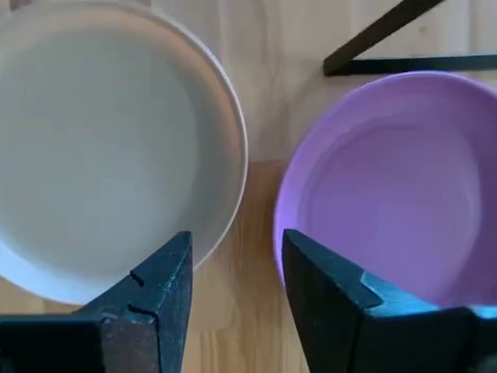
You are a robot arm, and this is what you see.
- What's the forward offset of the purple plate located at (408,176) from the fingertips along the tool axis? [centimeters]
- 13.0cm.
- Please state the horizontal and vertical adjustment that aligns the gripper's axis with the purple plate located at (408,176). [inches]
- 5.2in to the right, then 0.8in down.
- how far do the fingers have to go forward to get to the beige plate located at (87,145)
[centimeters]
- 12.0cm.
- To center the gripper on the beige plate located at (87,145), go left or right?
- Left.
